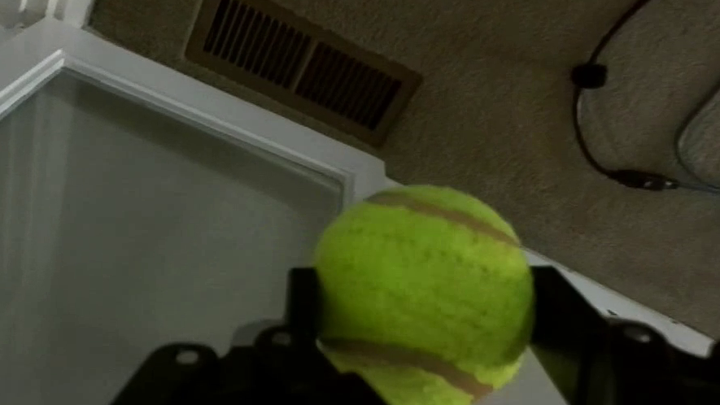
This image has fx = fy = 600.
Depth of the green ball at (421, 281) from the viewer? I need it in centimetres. 14.4
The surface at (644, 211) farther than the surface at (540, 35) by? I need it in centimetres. 13.0
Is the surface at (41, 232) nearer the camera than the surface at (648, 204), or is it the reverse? surface at (41, 232)
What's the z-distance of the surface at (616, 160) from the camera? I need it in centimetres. 94.3
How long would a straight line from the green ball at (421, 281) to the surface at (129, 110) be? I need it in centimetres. 68.9
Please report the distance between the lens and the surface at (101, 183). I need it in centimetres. 61.6
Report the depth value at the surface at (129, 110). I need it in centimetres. 74.4
